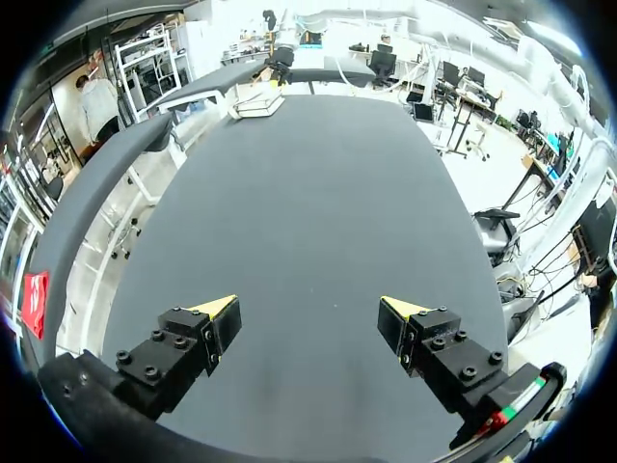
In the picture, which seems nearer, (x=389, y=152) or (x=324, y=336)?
(x=324, y=336)

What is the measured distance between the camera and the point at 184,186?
0.405 m

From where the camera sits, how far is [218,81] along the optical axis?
1.185 meters

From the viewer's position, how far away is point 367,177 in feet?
1.308

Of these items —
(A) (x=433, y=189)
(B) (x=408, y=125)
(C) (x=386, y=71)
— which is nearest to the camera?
(A) (x=433, y=189)

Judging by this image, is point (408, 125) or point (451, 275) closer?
point (451, 275)

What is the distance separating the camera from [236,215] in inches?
13.67

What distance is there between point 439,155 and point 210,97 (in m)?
1.550

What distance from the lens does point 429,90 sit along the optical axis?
1.470 metres

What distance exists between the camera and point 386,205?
1.157 ft

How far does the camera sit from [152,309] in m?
0.240

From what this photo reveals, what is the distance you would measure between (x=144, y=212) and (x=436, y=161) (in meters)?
2.060

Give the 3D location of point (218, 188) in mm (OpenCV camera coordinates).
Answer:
(-188, -86, 394)

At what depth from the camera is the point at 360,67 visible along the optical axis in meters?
1.344

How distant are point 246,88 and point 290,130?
13.954 ft

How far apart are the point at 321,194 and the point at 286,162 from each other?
127mm

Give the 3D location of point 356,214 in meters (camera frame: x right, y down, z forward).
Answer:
(0.082, -0.026, 0.342)

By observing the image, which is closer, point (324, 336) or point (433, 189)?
point (324, 336)

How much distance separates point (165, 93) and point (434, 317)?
4.102 metres

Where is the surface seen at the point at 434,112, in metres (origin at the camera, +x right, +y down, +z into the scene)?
(1.314, -1.222, 1.568)

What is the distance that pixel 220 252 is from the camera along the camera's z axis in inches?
11.99

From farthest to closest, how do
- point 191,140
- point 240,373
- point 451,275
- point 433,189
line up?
point 191,140
point 433,189
point 451,275
point 240,373

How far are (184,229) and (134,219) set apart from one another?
1.646m
